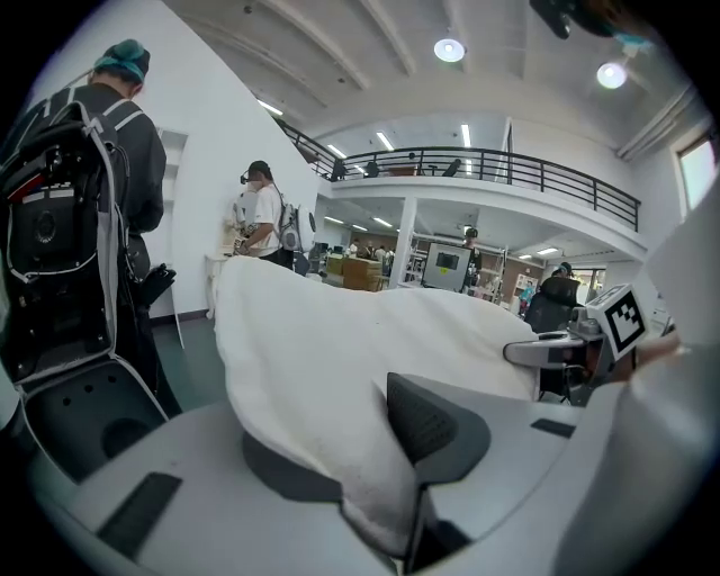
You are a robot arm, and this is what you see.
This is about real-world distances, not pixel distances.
The segment joining the spot at pixel <397, 190> and the spot at pixel <210, 267> has a length of 3.63 meters.
The segment joining the spot at pixel <403, 258> and the spot at pixel <258, 144> has a length of 3.10 meters.
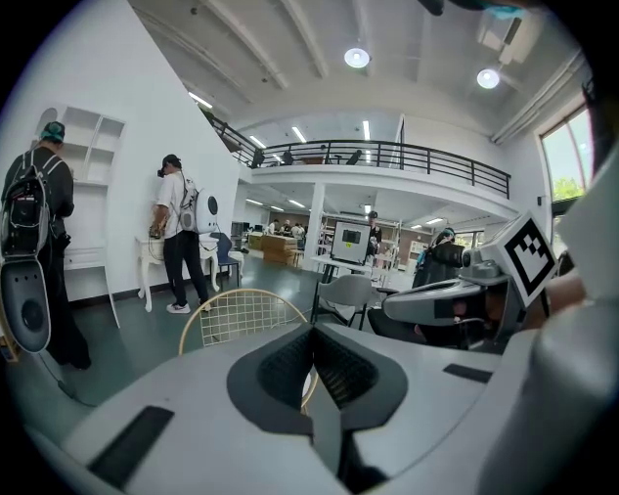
The segment joining the spot at pixel <347, 178> and the spot at pixel <363, 287> has a length of 3.00 meters.
The segment joining the spot at pixel <369, 127> and the spot at pixel <337, 164> has a length of 2.91 meters.
